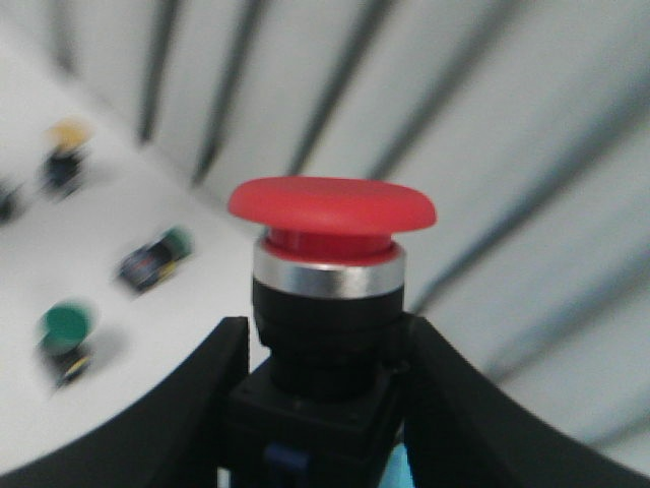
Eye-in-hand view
Input: Looking at this photo, would you say the spot at pixel column 645, row 211 is nearer to the camera than the spot at pixel column 306, row 382?
Output: No.
Input: the spot at pixel column 96, row 76 vs the spot at pixel column 491, row 422, which is further away
Output: The farther one is the spot at pixel column 96, row 76.
Input: Please tell me the depth of the spot at pixel column 211, row 414 as seen from the camera. Round it.
Output: 8 cm, roughly.
Input: Depth estimate for the spot at pixel column 116, row 66, please. Round it.
Output: The camera is 65 cm from the spot at pixel column 116, row 66.
Input: What depth would a depth sensor at the camera report for the spot at pixel column 131, row 150? Round it.
Output: Estimated at 67 cm.
